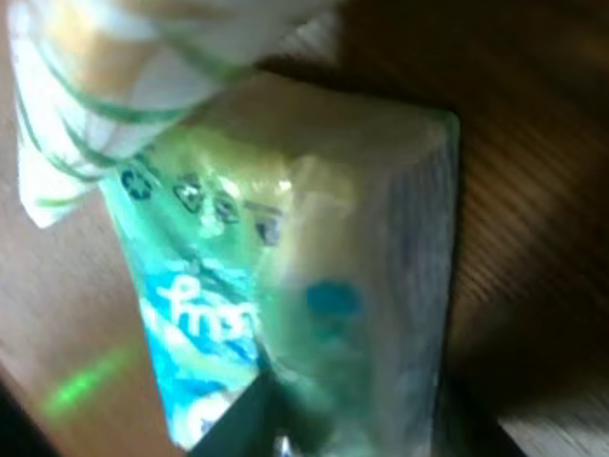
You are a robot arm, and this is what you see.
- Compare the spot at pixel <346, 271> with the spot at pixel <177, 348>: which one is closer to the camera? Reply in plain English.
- It looks like the spot at pixel <346, 271> is nearer.
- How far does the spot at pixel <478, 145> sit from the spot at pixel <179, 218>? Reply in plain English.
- I get 45 millimetres.
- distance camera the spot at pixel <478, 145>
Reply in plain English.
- 74 millimetres, roughly.
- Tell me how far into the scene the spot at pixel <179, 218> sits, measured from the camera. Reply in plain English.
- 86 millimetres from the camera.
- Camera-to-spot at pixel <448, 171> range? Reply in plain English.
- I'd say 74 millimetres.
